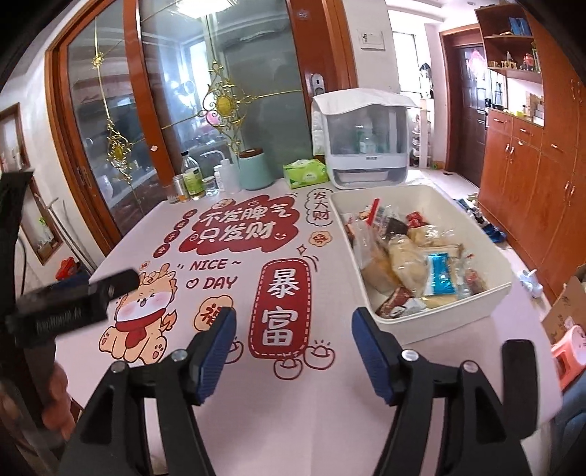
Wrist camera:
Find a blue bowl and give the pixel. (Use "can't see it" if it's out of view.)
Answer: can't see it
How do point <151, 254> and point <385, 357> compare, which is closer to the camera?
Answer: point <385, 357>
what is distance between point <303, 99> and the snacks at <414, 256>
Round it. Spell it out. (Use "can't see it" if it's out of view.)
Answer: sixty-eight centimetres
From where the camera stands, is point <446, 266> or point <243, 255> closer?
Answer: point <446, 266>
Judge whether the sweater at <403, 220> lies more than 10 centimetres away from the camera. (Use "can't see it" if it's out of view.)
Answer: can't see it
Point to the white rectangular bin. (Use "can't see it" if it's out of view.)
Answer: <440, 322>
